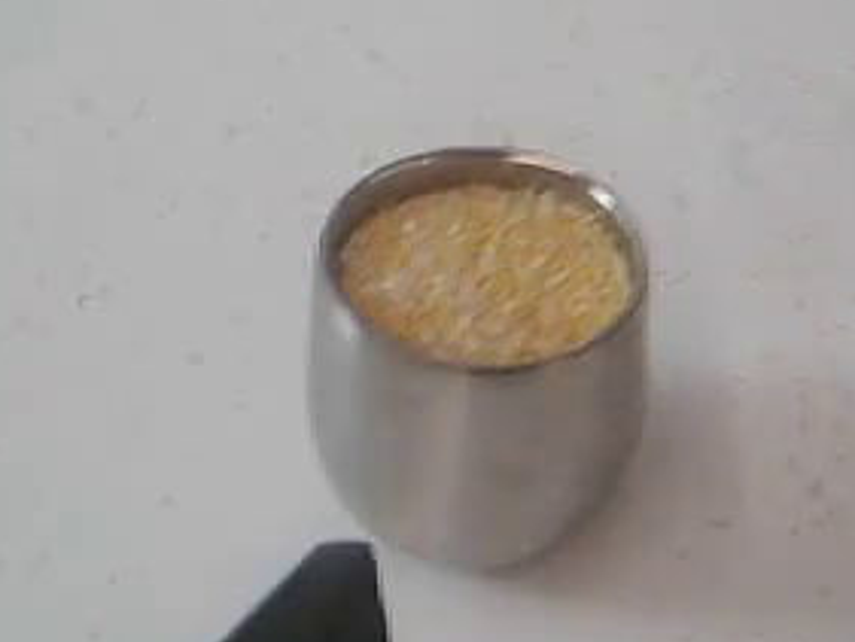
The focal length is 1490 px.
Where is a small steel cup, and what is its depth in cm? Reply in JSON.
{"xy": [470, 467], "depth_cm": 29.2}
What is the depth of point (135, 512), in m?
0.342
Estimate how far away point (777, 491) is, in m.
0.366
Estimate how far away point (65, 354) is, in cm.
37.3
